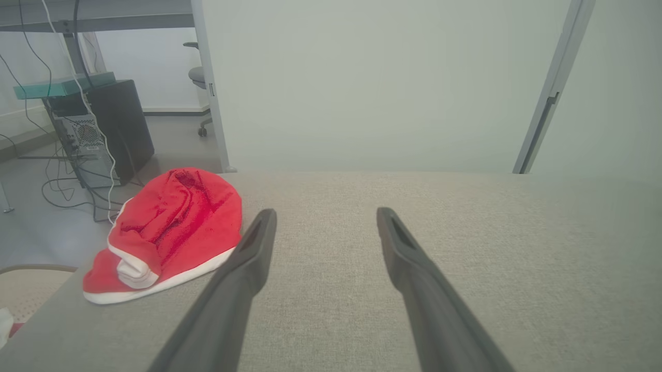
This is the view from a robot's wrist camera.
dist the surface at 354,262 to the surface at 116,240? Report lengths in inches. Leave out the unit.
9.7
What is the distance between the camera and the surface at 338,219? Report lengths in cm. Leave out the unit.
36.0
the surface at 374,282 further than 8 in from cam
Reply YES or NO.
YES
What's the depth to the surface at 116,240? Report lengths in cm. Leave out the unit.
24.8
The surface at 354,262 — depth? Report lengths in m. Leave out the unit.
0.288
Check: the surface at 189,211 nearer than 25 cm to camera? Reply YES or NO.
NO
